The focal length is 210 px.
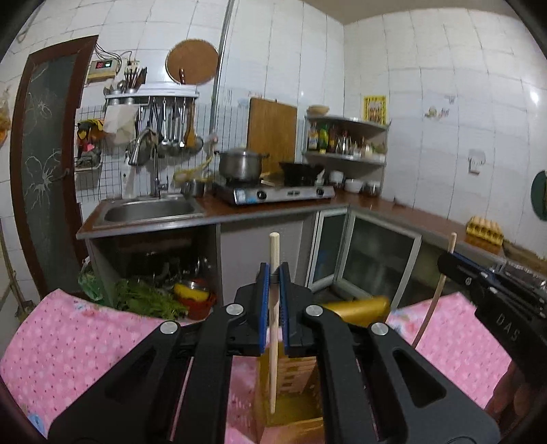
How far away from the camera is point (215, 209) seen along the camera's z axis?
96.8cm

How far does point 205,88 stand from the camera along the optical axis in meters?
1.15

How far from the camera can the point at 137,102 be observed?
0.90m

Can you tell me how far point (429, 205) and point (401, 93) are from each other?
98.8cm

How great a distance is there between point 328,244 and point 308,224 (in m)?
0.24

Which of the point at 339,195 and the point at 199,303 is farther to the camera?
the point at 339,195

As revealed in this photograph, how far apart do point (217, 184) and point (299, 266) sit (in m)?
0.73

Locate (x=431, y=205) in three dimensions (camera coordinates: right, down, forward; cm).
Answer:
(124.7, -9.6, 131.6)

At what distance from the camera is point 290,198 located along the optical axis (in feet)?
3.75

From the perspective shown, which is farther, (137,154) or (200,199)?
(200,199)

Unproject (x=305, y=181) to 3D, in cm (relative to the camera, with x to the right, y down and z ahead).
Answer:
(20.8, -23.2, 134.8)

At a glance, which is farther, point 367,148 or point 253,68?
point 367,148

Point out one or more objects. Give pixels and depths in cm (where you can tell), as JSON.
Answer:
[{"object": "pale wooden chopstick", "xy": [274, 328]}, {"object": "gas stove", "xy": [274, 193], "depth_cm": 108.6}, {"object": "pink flowered tablecloth", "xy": [85, 345]}, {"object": "steel sink", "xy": [147, 210], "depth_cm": 88.1}, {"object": "golden-yellow holder box", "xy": [301, 396], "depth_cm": 19.7}, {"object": "wooden cutting board", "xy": [272, 128], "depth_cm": 150.7}]

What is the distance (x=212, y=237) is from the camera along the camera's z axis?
0.95 meters

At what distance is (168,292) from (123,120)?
0.98 meters

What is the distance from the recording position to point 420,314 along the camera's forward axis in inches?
13.49

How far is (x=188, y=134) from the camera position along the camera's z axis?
1.14 metres

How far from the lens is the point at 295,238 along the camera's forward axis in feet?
4.16
